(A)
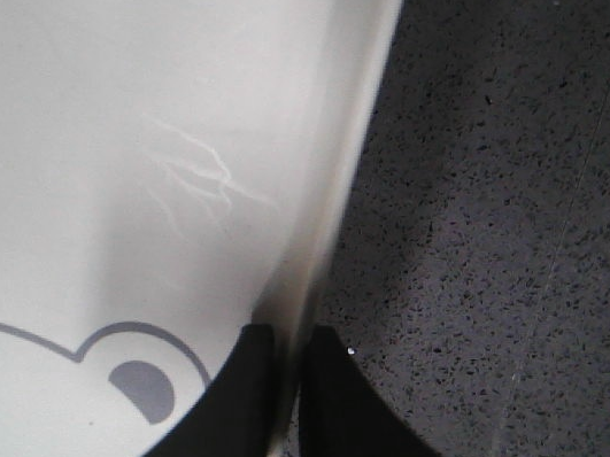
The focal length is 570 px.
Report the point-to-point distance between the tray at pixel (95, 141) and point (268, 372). 68 mm
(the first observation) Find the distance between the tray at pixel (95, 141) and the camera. 128 mm
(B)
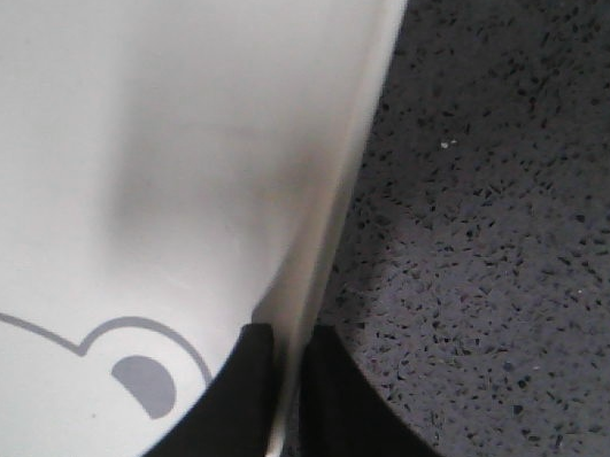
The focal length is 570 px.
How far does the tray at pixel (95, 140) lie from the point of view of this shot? 131 mm
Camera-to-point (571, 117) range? 158 mm
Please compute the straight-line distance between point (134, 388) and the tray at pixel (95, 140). 64 mm
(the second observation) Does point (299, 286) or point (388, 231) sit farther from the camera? Point (388, 231)
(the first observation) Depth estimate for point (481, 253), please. 267 mm
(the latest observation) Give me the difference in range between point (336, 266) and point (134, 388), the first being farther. 24 mm
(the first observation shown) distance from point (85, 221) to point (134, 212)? 12 mm
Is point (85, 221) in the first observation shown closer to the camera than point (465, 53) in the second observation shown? Yes
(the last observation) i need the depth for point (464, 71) 158 mm
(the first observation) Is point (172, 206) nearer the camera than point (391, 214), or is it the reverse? Point (172, 206)
